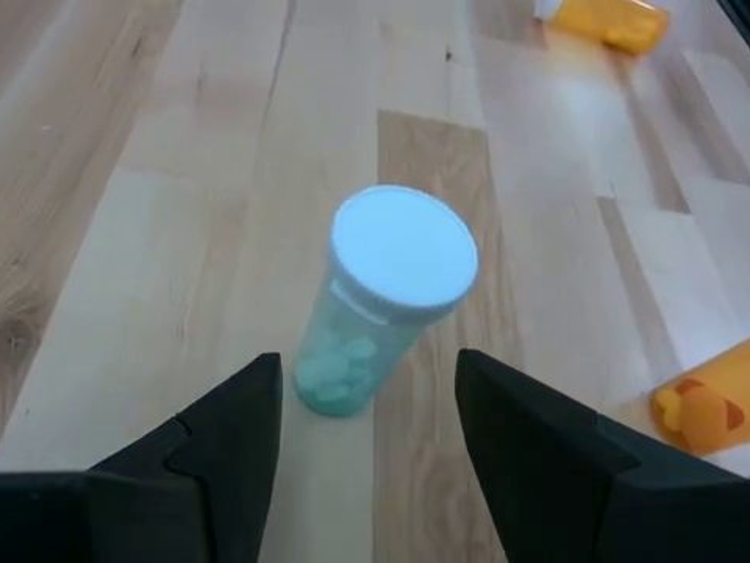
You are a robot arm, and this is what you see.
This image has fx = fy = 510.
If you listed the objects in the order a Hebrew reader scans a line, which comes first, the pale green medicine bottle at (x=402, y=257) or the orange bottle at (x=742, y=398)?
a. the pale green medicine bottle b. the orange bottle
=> b. the orange bottle
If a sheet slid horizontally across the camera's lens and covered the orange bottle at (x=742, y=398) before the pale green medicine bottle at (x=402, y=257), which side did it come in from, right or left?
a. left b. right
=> b. right
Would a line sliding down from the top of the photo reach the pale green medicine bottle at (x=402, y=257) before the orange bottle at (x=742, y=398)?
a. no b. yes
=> b. yes
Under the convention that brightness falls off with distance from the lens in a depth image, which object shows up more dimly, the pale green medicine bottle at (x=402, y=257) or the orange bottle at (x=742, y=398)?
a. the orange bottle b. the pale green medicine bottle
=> a. the orange bottle
